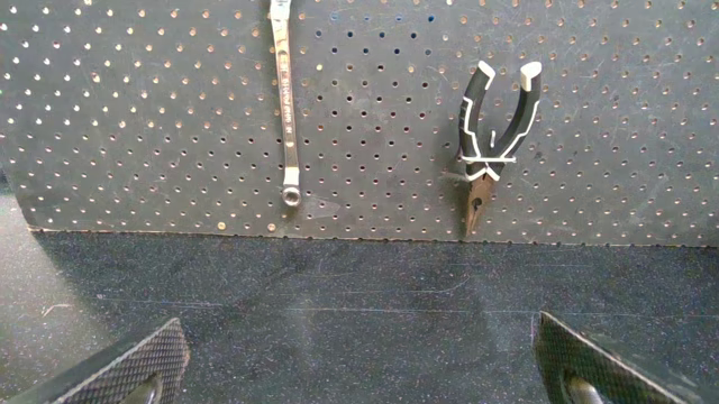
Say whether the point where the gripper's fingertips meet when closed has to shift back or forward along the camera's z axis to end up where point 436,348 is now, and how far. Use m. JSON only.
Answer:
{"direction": "forward", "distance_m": 0.171}

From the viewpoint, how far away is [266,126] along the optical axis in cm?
33.1

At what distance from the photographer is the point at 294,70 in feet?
1.013

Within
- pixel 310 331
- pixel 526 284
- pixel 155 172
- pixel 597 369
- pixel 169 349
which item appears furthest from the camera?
pixel 155 172

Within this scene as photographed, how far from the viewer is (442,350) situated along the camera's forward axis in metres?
0.265

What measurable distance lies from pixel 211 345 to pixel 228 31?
0.247 m

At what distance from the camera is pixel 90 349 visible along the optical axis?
0.855 feet

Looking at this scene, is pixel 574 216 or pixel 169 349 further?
pixel 574 216

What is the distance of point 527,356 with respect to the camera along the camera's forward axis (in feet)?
0.859

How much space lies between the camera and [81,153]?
34.7 cm

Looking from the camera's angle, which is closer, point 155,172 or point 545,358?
point 545,358

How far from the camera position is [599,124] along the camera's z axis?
323 mm

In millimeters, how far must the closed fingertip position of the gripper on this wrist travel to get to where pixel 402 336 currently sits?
195

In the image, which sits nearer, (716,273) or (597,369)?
(597,369)

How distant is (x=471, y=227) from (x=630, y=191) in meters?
0.157

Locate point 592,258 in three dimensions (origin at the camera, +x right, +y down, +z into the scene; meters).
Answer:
(0.239, 0.055, 0.358)

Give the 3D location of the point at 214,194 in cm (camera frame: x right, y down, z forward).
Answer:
(-13.7, -0.8, 36.3)

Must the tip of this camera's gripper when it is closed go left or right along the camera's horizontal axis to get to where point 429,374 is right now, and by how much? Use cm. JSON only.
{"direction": "right", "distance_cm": 5.4}

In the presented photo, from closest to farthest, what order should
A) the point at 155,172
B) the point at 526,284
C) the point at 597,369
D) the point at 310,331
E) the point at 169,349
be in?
the point at 597,369 < the point at 169,349 < the point at 310,331 < the point at 526,284 < the point at 155,172

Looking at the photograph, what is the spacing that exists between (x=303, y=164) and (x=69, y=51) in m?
0.219

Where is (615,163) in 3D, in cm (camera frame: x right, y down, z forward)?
(24.8, -3.7, 33.9)

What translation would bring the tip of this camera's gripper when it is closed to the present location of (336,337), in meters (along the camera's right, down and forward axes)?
(-0.012, 0.066, 0.179)

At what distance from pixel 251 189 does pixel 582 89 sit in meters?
0.313

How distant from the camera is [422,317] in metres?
0.293

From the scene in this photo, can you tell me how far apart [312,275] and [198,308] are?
0.326 ft

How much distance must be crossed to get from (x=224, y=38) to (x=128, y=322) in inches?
9.45

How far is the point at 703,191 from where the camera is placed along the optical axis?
0.350 meters
